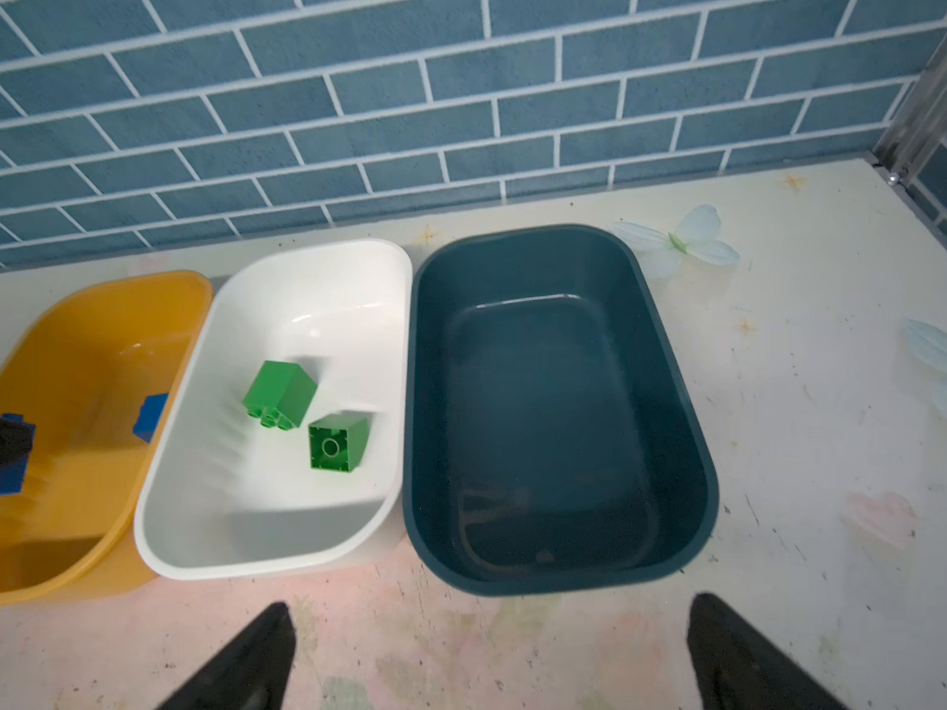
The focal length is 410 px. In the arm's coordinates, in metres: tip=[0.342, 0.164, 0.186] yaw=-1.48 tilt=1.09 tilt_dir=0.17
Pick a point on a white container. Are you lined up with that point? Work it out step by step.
White container: at (239, 512)
Spot straight below the gripper: (532, 661)
Gap right in the picture ≈ -0.206 m
Gap up in the picture ≈ 0.088 m
Picture right, in the arm's axes = (cos(yaw), sin(yaw)) = (cos(-1.48), sin(-1.48)) = (0.091, -0.996)
Picture up, in the arm's axes = (-sin(yaw), cos(yaw)) = (0.996, 0.091)
Move = gap right × picture right + gap up × picture up = -0.206 × (0.091, -0.996) + 0.088 × (0.996, 0.091) = (0.069, 0.213) m
Goal = tip + move = (0.342, 0.164) + (0.069, 0.213) = (0.411, 0.377) m
Length of the move = √(0.069² + 0.213²) = 0.224 m
Lined up (within 0.02 m)? 0.224 ≥ 0.02, so no
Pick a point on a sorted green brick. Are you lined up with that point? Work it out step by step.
Sorted green brick: at (279, 394)
Spot straight below the gripper: (532, 661)
Gap right in the picture ≈ -0.178 m
Gap up in the picture ≈ 0.162 m
Picture right, in the arm's axes = (cos(yaw), sin(yaw)) = (cos(-1.48), sin(-1.48)) = (0.091, -0.996)
Picture up, in the arm's axes = (-sin(yaw), cos(yaw)) = (0.996, 0.091)
Move = gap right × picture right + gap up × picture up = -0.178 × (0.091, -0.996) + 0.162 × (0.996, 0.091) = (0.145, 0.192) m
Goal = tip + move = (0.342, 0.164) + (0.145, 0.192) = (0.487, 0.356) m
Length of the move = √(0.145² + 0.192²) = 0.241 m
Lined up (within 0.02 m)? 0.241 ≥ 0.02, so no
